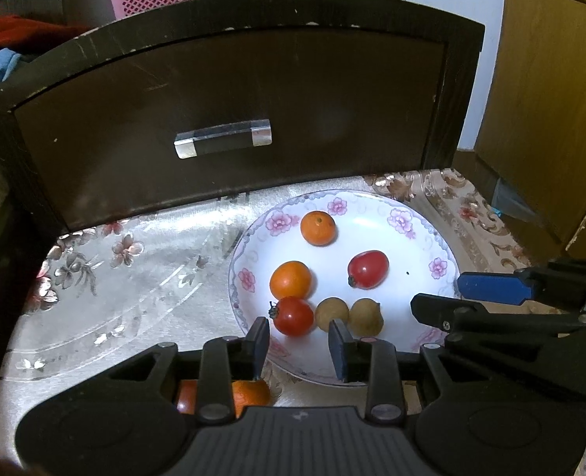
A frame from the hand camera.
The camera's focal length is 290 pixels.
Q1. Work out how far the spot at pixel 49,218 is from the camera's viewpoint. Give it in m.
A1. roughly 0.271 m

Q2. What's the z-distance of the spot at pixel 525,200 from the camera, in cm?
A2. roughly 59.7 cm

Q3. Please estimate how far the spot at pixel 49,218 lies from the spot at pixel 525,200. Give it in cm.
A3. roughly 98.6 cm

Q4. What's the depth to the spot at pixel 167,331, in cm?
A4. roughly 21.9 cm

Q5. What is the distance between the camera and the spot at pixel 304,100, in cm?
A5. roughly 25.3 cm

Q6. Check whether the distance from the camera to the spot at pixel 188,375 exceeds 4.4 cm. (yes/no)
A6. yes

